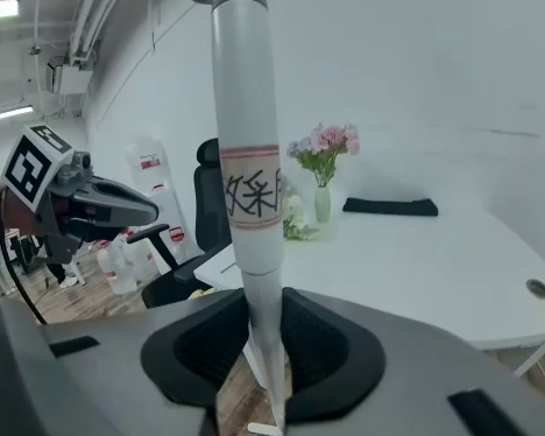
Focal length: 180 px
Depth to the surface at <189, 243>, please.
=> ~138.9 centimetres
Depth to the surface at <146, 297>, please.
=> ~70.8 centimetres
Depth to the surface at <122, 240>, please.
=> ~137.5 centimetres
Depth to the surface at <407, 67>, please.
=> ~40.2 centimetres
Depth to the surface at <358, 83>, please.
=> ~51.4 centimetres
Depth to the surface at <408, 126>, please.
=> ~49.4 centimetres
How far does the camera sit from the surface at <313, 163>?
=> ~53.0 centimetres
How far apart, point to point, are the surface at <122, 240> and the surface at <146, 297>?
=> ~106.9 centimetres
